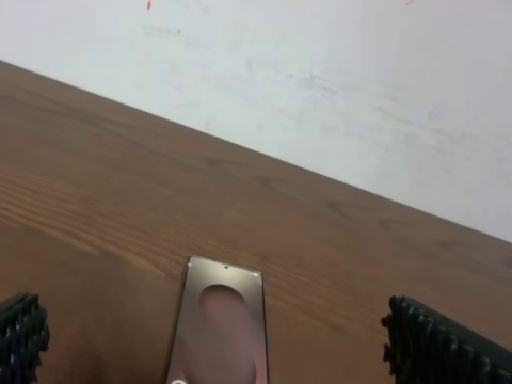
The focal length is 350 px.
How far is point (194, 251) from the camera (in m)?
0.35
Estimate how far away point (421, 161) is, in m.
0.60
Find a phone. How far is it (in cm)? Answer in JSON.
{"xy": [219, 355], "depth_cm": 26.6}
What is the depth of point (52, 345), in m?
0.23
